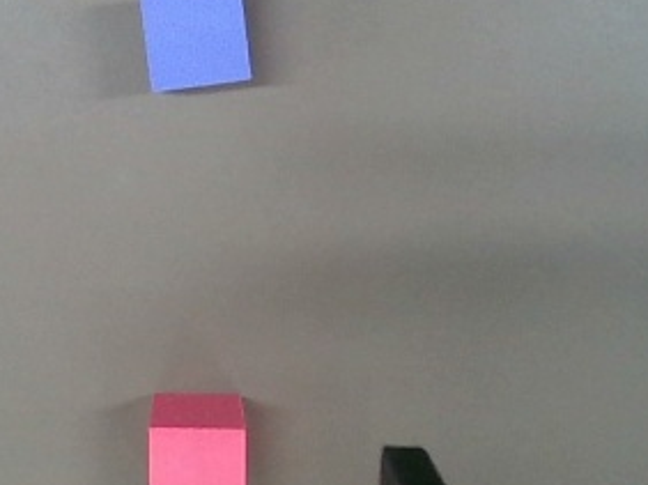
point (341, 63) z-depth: 589 mm
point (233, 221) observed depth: 598 mm
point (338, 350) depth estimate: 626 mm
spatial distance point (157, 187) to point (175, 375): 131 mm
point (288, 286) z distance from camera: 612 mm
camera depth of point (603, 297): 646 mm
